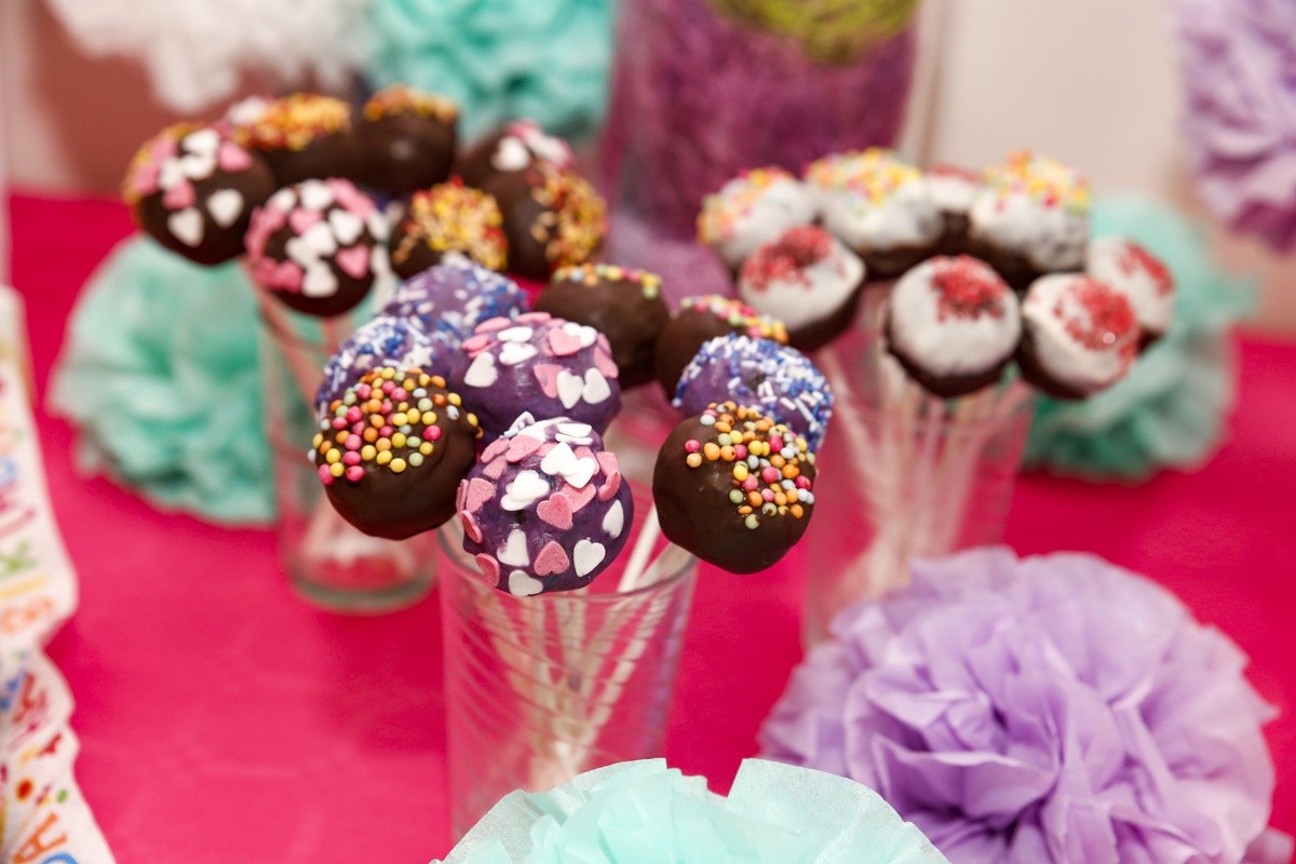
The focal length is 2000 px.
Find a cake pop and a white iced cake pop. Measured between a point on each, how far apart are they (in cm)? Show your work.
Cake pop: pixel (544, 508), depth ≈ 46.2 cm
White iced cake pop: pixel (953, 324), depth ≈ 56.0 cm
Difference in the image plane ≈ 11.9 cm
Depth difference = 56.0 − 46.2 = 9.8 cm
Distance = √(difference in the image plane² + depth difference²) = √(11.9² + 9.8²) = 15.4 cm
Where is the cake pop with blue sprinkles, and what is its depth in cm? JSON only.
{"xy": [758, 383], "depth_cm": 50.1}
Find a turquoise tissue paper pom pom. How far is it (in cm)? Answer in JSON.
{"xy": [169, 382], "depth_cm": 73.6}
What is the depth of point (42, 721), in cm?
57.3
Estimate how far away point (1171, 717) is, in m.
0.549
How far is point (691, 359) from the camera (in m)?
0.522
